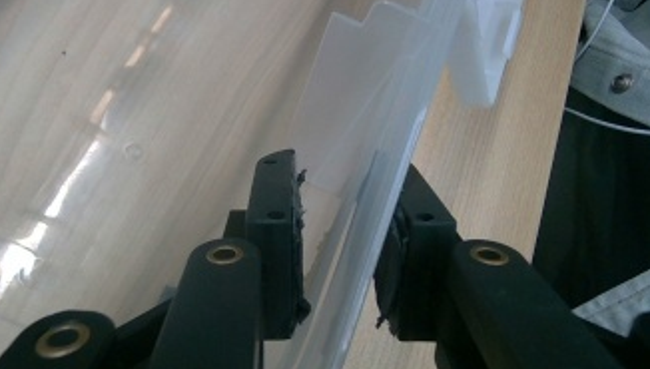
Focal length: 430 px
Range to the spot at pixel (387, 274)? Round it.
8 centimeters
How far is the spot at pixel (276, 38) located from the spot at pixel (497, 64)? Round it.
10 centimeters
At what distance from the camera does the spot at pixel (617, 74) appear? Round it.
24 centimeters
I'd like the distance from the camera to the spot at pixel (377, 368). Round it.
16 centimeters
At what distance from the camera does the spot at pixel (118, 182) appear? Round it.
16 centimeters
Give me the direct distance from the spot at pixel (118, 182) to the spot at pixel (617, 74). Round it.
26 centimeters
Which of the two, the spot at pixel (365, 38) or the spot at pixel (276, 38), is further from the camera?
the spot at pixel (276, 38)
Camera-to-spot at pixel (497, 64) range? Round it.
14 centimeters
